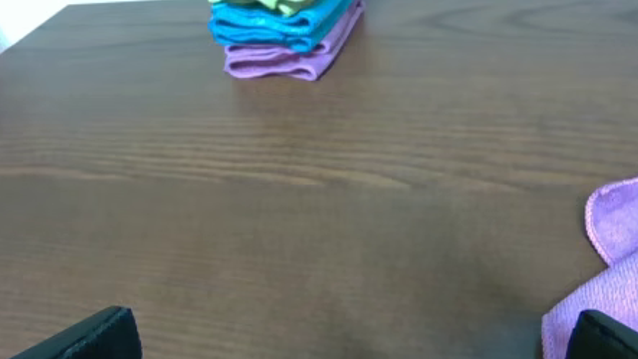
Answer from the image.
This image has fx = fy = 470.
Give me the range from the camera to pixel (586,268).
25.4 cm.

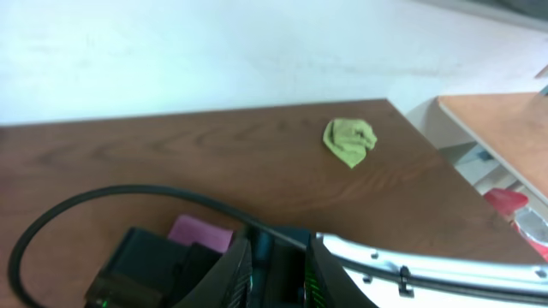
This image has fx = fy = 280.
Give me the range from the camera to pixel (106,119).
61.6 cm.

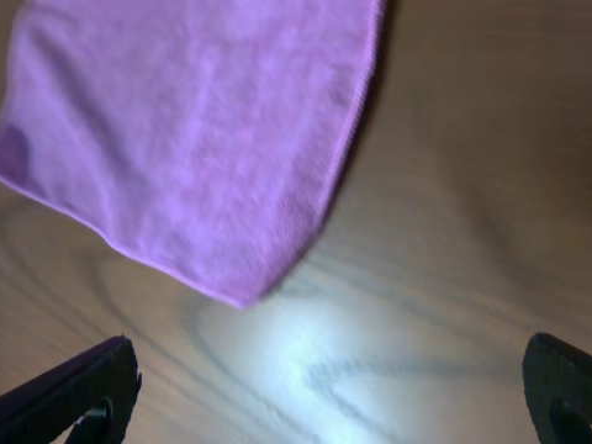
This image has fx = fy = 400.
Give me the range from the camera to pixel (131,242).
27.7 cm.

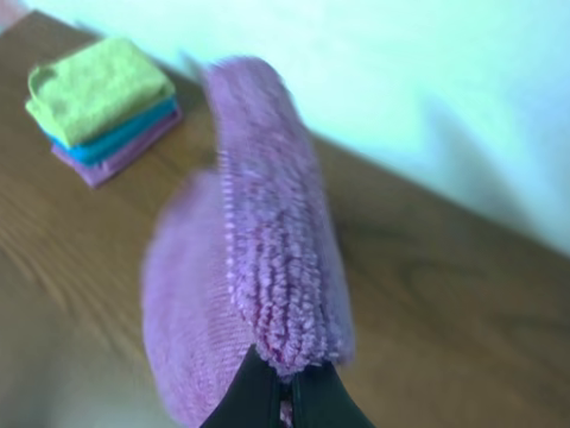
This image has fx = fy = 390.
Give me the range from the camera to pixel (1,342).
42.4 cm.

